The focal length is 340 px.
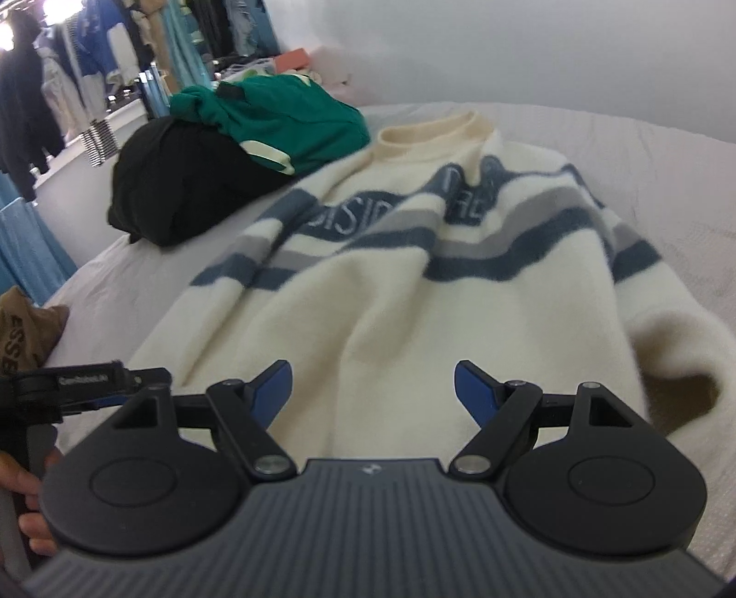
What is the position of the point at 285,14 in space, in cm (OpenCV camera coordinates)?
(-61.8, -187.0, 172.0)

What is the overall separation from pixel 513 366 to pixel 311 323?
14.9 cm

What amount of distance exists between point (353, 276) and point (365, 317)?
3.7 cm

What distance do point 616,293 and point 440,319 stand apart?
0.145 metres

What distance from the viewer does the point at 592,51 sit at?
3.384 feet

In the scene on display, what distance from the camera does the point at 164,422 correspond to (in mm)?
65

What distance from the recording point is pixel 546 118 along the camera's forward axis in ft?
1.871

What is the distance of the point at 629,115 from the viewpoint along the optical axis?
1.123 metres

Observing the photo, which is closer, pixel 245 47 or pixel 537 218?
pixel 537 218

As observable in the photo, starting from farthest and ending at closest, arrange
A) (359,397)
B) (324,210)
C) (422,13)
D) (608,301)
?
(422,13) → (324,210) → (359,397) → (608,301)

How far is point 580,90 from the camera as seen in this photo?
1201 millimetres

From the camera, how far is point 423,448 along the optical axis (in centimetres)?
19.2

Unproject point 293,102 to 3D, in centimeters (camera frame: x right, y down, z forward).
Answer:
(-16.0, -35.9, 57.9)

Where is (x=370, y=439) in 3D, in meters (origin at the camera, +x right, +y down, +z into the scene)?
(-0.004, 0.096, 0.206)

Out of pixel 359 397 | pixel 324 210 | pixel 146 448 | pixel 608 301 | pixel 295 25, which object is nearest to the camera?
pixel 146 448

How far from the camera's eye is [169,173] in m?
0.507

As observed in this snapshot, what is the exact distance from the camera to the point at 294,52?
1763 mm

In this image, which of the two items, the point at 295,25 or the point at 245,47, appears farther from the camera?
the point at 295,25

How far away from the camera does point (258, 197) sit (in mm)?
580

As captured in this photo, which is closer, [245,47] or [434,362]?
[434,362]

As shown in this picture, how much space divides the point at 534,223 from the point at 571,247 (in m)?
0.051

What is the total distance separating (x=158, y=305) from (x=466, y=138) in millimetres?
528

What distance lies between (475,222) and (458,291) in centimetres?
10.7
